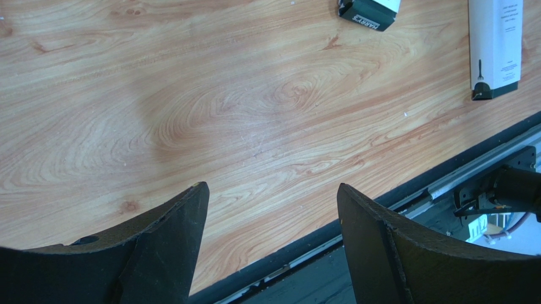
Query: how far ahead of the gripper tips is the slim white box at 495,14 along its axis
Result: approximately 276 millimeters
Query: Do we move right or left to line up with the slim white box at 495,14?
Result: right
